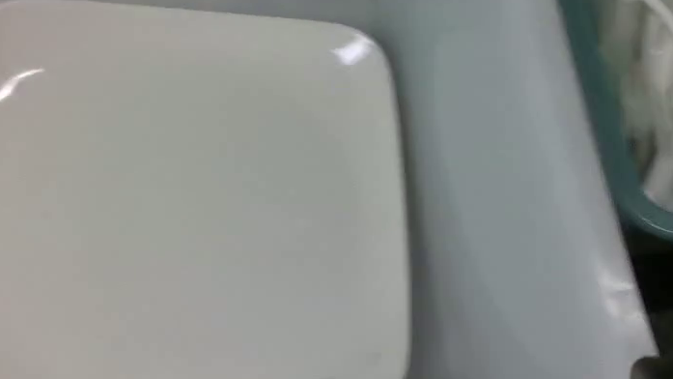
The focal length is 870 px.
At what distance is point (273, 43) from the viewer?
0.523m

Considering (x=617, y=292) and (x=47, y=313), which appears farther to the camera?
(x=47, y=313)

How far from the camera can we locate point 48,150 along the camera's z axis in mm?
474

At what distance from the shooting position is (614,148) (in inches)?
17.70

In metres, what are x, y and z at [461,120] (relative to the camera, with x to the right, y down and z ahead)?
(0.065, -0.036, 0.452)

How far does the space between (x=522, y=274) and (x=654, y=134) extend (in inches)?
6.26

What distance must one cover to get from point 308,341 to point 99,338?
0.342 feet

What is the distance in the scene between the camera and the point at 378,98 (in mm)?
518

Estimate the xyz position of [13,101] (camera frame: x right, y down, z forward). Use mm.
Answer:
(-175, -48, 482)

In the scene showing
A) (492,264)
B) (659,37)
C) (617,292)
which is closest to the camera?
(617,292)

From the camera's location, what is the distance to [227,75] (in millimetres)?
515

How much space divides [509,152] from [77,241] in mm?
225

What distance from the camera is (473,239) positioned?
0.441 meters

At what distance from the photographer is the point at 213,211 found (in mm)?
478

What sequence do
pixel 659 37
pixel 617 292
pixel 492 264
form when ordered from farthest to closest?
pixel 659 37
pixel 492 264
pixel 617 292

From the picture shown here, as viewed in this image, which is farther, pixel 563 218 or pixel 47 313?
pixel 47 313

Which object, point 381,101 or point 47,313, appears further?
point 381,101

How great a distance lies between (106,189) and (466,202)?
19.1cm

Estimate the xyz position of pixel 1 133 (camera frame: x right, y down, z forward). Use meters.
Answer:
(-0.178, -0.030, 0.473)

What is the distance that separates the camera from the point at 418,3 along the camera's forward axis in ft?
1.630

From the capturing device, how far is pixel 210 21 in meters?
0.516

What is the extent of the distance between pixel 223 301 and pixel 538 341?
166 millimetres

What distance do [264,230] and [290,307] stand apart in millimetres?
46
